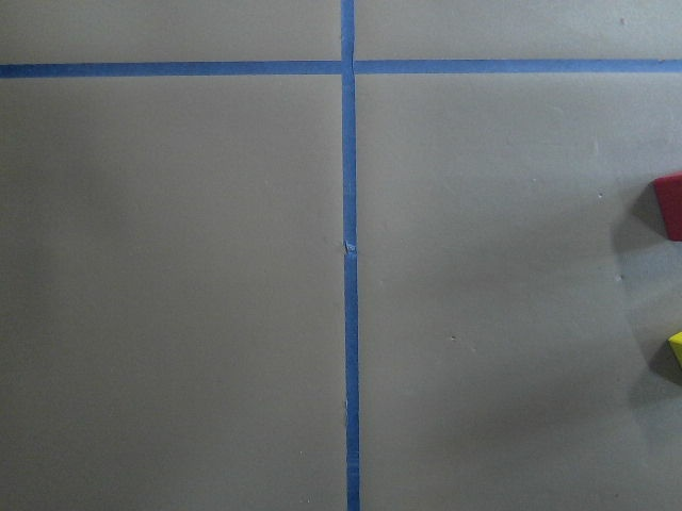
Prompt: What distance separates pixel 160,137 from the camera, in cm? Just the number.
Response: 36.2

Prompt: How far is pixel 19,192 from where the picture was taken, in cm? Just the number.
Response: 36.1

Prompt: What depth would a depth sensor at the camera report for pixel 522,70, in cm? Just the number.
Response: 36.7

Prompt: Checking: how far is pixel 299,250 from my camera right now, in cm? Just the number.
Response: 36.8

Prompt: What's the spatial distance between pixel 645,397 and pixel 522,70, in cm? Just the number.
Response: 26.6

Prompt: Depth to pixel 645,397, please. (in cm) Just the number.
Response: 38.0

